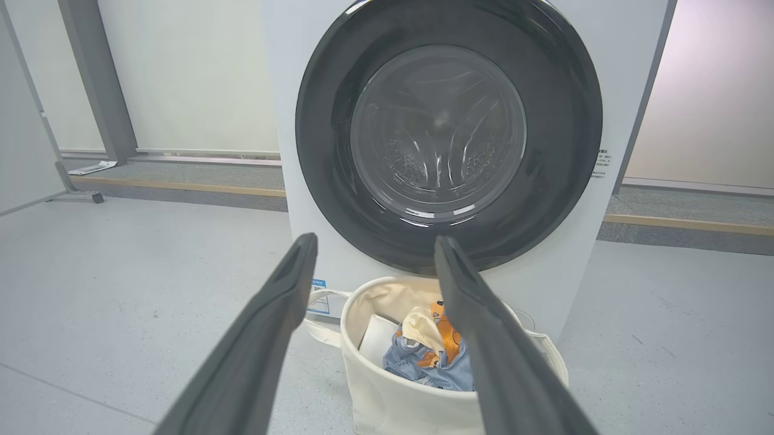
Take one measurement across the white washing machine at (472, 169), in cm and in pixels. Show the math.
Actual span ~ 61.3 cm
Endpoints: (283, 169), (618, 169)
Span in the image = 618 - 283 = 335 px
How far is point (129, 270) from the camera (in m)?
1.030
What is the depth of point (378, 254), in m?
0.613
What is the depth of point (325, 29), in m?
0.474
